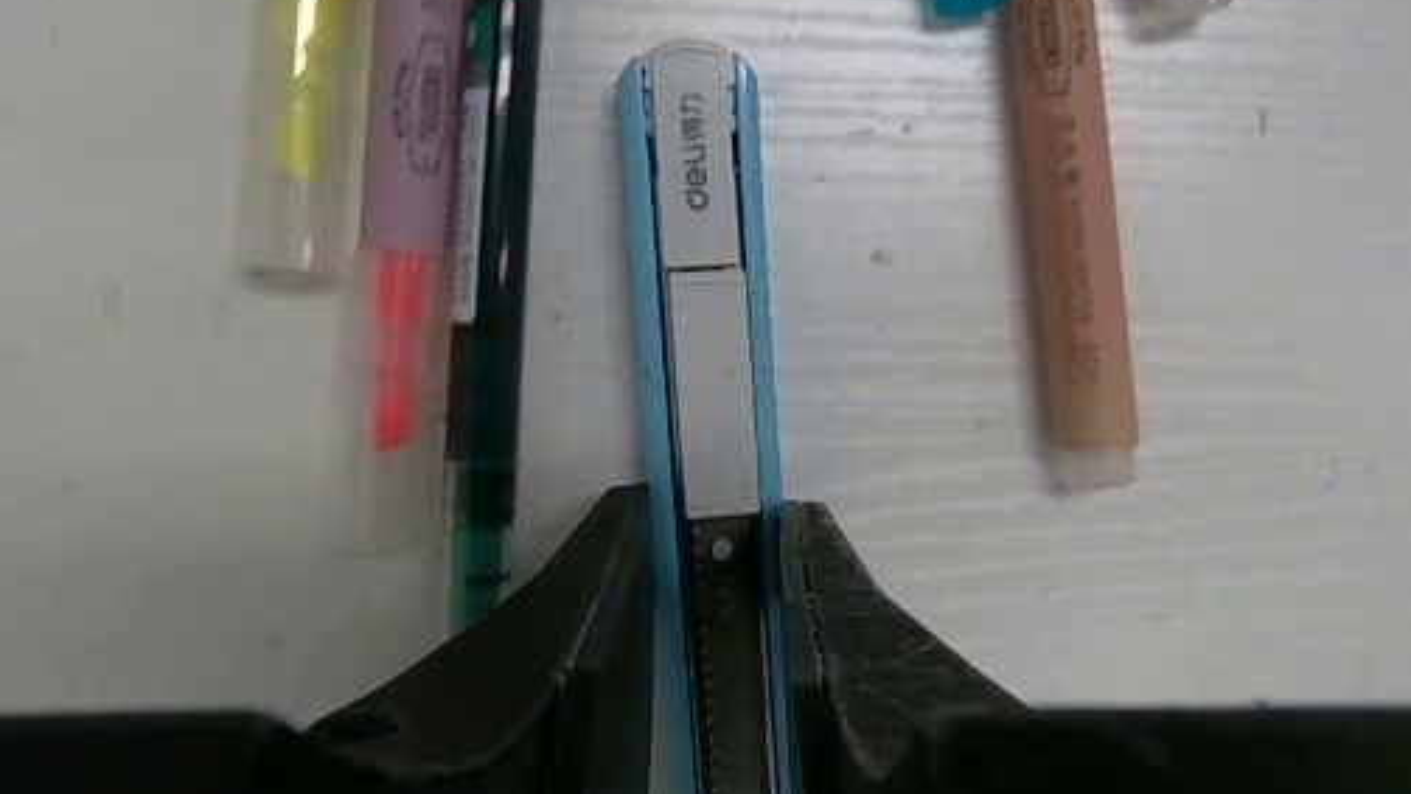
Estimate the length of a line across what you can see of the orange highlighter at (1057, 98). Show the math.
Real size ≈ 1.2 cm
Edges: (1014, 103), (1103, 94)
Size in the image = sqrt((1103 - 1014)^2 + (103 - 94)^2) = 89 px
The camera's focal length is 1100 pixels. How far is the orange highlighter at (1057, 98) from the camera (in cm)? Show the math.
Distance from the camera = focal length * real size / size in the image = 1100 * 1.2 / 89 = 14.8 cm
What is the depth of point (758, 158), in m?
0.144
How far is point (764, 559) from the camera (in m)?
0.143
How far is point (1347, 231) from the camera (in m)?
0.157
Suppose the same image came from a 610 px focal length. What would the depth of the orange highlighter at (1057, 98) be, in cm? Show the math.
Distance from the camera = focal length * real size / size in the image = 610 * 1.2 / 89 = 8.2 cm
